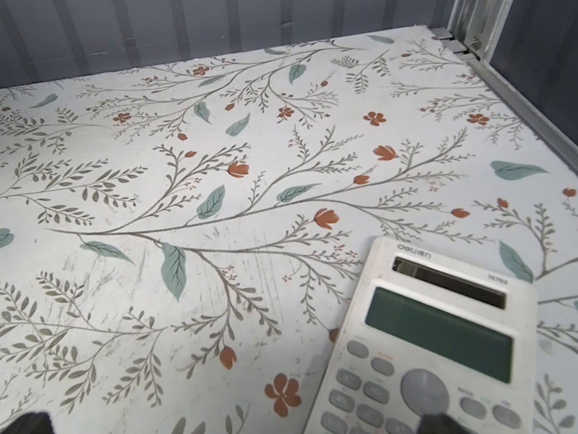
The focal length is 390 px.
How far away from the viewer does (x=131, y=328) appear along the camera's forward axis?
0.670ft

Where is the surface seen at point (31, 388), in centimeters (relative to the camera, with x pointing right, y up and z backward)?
(-13.0, -8.1, -18.1)

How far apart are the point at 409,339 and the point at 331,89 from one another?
0.777ft

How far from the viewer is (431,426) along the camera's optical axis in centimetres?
9.6

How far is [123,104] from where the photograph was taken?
1.146 ft

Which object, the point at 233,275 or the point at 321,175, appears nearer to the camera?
the point at 233,275

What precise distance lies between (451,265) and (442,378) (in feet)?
0.22

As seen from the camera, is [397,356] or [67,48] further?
[67,48]

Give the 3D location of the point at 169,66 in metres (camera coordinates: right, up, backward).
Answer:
(-0.129, 0.150, -0.399)

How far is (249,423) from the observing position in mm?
177

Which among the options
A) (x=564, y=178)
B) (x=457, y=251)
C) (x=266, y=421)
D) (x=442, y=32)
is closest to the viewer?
(x=266, y=421)

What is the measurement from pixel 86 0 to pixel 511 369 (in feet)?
1.43

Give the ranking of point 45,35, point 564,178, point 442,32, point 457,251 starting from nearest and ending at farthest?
1. point 457,251
2. point 564,178
3. point 45,35
4. point 442,32

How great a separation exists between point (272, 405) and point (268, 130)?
206 millimetres

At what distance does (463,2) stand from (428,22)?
0.122ft

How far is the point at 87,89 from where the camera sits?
1.211 feet

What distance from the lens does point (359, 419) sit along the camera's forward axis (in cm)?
16.7

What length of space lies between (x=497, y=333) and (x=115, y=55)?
411 mm

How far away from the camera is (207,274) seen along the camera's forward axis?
229 mm

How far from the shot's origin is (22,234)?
24.4 cm

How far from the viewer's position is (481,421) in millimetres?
173

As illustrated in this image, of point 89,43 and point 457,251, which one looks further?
point 89,43

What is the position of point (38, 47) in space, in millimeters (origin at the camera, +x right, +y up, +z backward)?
(-264, 167, -374)
